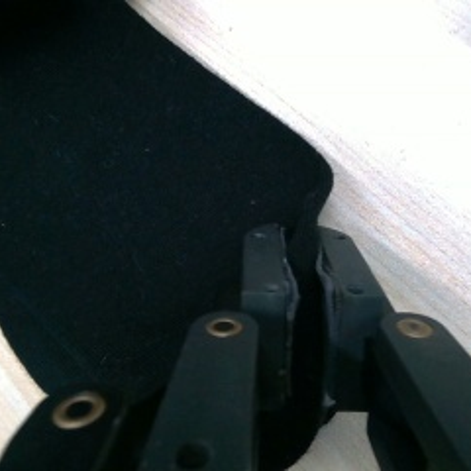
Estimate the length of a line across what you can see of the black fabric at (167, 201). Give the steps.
Actual size ≈ 9.1 cm
Edges: (5, 332), (271, 118)
Size in pixels = sqrt((271 - 5)^2 + (332 - 118)^2) = 341 px
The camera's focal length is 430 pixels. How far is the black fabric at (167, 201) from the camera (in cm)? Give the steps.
Distance from the camera = focal length * actual size / size in pixels = 430 * 9.1 / 341 = 11.5 cm
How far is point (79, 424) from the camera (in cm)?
5.3
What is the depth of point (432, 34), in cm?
11.5
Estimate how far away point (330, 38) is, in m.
0.12
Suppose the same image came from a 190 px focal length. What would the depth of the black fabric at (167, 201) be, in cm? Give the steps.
Distance from the camera = focal length * actual size / size in pixels = 190 * 9.1 / 341 = 5.1 cm
